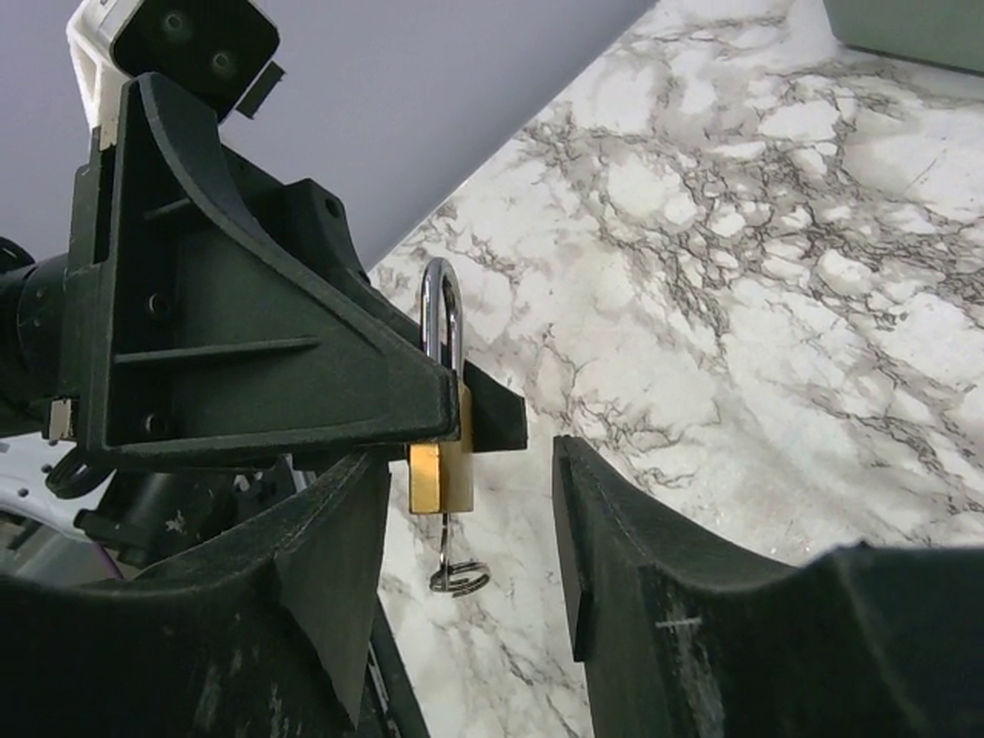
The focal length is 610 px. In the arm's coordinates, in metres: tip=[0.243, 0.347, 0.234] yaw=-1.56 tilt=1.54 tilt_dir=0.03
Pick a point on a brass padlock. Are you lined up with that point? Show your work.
Brass padlock: pixel (442, 488)
Going straight down, the gripper lands at: (473, 452)
Gap right in the picture ≈ 0.001 m
Gap up in the picture ≈ -0.017 m
Picture right, in the arm's axes = (cos(yaw), sin(yaw)) = (cos(-1.56), sin(-1.56)) = (0.011, -1.000)
Picture up, in the arm's axes = (-sin(yaw), cos(yaw)) = (1.000, 0.011)
Move = gap right × picture right + gap up × picture up = 0.001 × (0.011, -1.000) + (-0.017) × (1.000, 0.011) = (-0.017, -0.001) m
Goal = tip + move = (0.243, 0.347) + (-0.017, -0.001) = (0.226, 0.346) m
Length of the move = √((-0.017)² + (-0.001)²) = 0.017 m
Lined up (within 0.02 m)? 0.017 < 0.02, so yes
